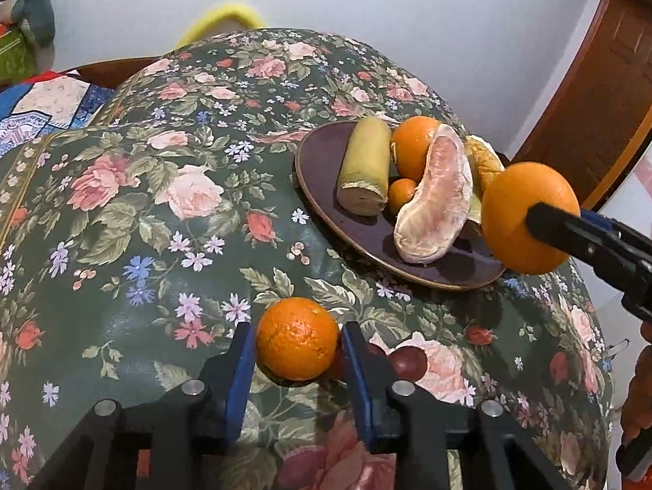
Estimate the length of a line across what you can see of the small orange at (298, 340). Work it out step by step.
True size ≈ 3.8 cm
Opposite edges: (298, 296), (298, 383)
Size in pixels = 383 - 296 = 87 px
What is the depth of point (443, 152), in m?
0.18
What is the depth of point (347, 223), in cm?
19.5
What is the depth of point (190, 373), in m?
0.11
